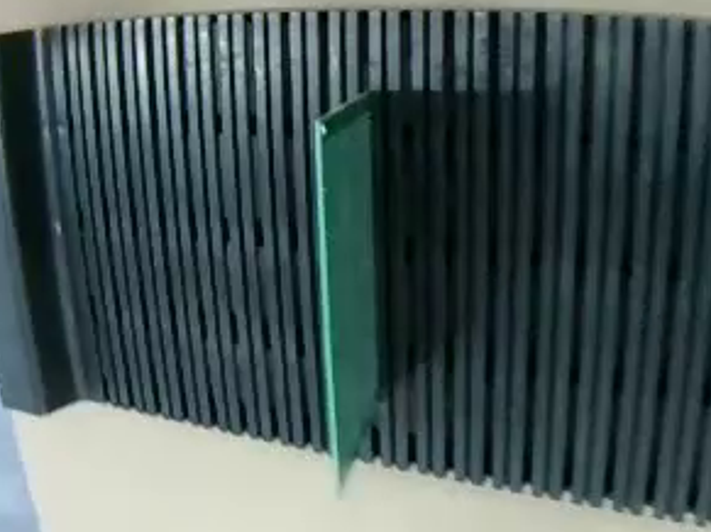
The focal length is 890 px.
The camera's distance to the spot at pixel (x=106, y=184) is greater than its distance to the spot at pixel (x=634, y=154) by 96 millimetres.
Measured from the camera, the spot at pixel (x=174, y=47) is 338 millimetres away.
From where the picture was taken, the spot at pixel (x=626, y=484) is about 306 millimetres away.
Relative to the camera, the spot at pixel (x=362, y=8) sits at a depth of 304 millimetres.
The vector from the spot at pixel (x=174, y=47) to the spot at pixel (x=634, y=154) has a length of 180 millimetres.
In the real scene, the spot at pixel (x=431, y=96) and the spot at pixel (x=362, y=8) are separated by 41 millimetres, point to point.
